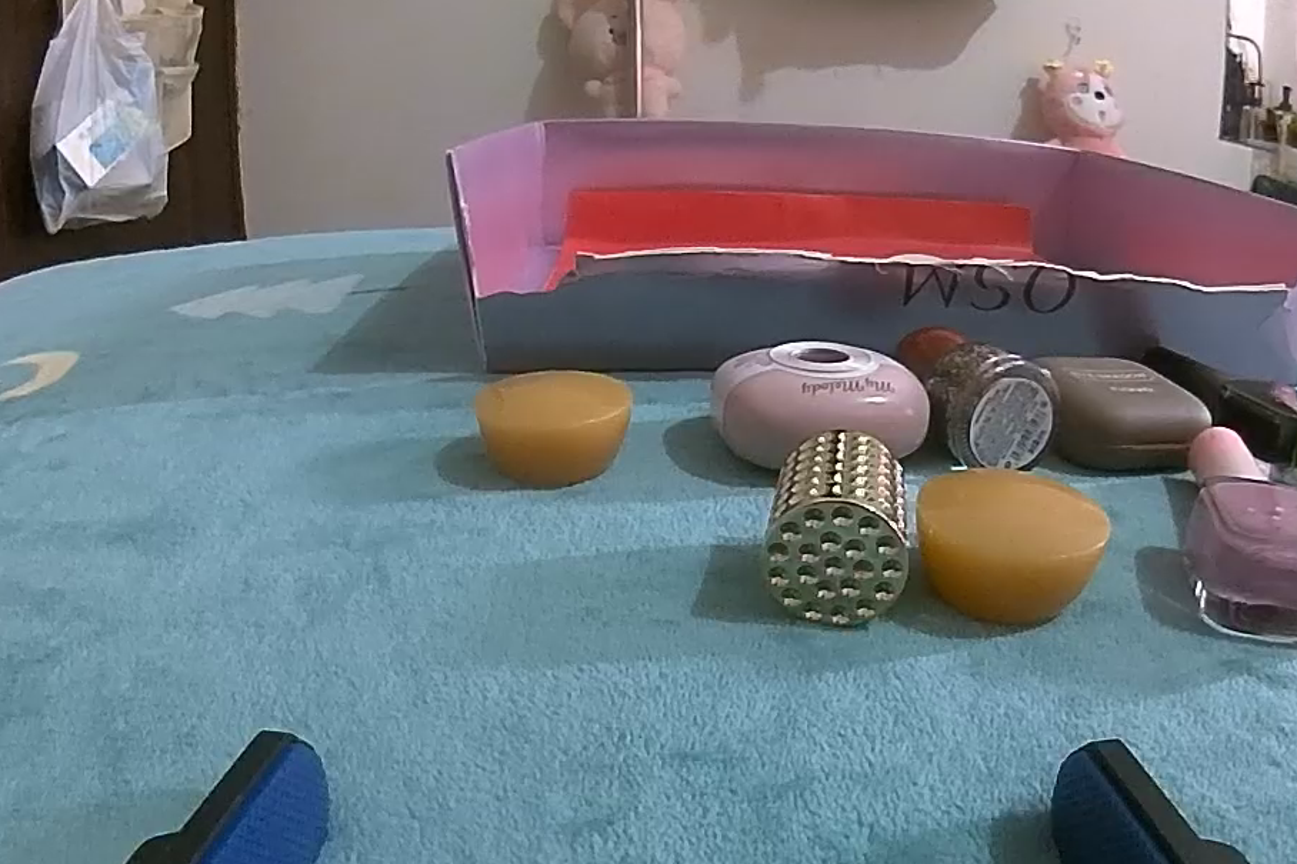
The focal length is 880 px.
Q: Grasp planning: width of the gold studded cylinder at (839, 503) in inches?
A: Best guess: 0.9in.
Q: What distance separates the pink round case at (767, 400) from the camera in inches?
A: Around 7.7in.
Q: Of the two, the gold studded cylinder at (839, 503) and the pink box, which one is farther back?
A: The pink box is deeper.
